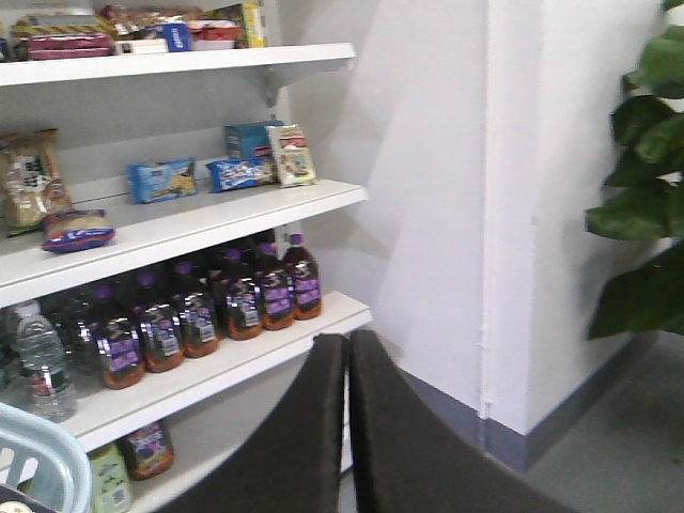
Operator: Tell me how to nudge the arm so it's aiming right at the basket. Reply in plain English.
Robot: Aligning the claw with the basket in the end effector's frame takes 187 mm to the left and 168 mm down.
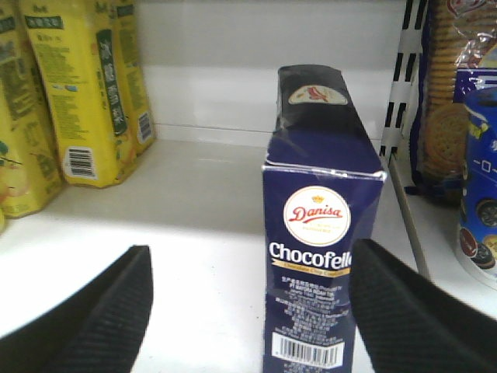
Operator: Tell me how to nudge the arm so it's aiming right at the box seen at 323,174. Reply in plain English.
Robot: Aligning the claw with the box seen at 323,174 in the end effector's frame takes 26 mm to the right and 24 mm up.
